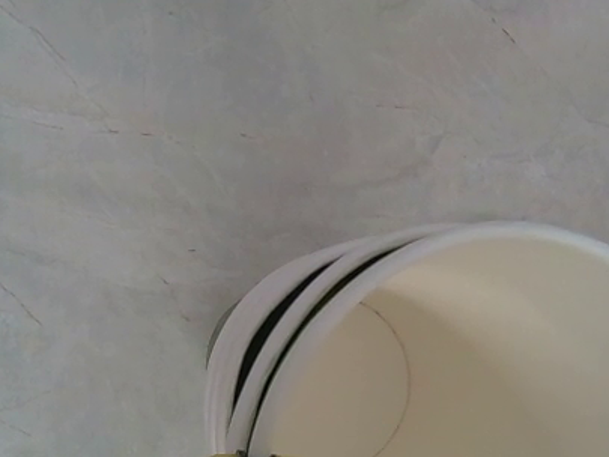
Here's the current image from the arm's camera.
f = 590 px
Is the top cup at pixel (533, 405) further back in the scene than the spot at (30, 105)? no
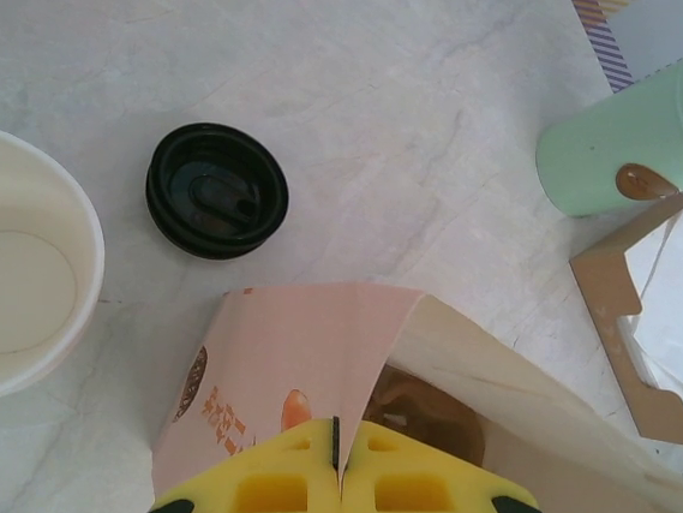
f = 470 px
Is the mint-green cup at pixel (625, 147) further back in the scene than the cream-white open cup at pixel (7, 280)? yes
